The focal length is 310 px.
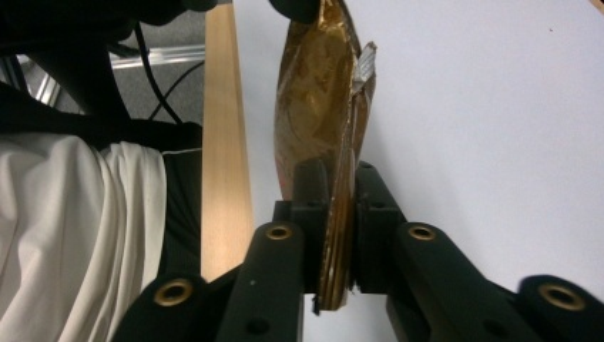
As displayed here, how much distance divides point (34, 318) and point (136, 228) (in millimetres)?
103

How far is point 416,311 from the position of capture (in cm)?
6.7

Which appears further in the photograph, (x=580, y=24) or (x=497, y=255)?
(x=580, y=24)

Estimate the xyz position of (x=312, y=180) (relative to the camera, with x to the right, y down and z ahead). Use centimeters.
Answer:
(0.4, 0.3, 9.6)

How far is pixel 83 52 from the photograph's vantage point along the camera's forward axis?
394 millimetres

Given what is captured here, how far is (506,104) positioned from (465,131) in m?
0.07

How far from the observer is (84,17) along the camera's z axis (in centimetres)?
34.3

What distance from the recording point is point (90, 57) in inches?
15.98

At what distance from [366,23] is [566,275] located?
1.190 feet

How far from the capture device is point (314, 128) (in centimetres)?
11.8

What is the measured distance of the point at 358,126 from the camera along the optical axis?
0.292ft

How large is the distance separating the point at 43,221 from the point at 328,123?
28.4cm

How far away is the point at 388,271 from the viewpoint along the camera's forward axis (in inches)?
3.14

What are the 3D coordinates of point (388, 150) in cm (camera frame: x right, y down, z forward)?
(9.3, -2.3, 32.9)

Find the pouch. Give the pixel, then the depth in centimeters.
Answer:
(321, 107), 11.1 centimeters

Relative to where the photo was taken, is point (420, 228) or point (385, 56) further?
point (385, 56)

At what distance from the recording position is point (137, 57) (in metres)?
1.30

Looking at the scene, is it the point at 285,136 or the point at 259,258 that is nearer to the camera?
the point at 259,258
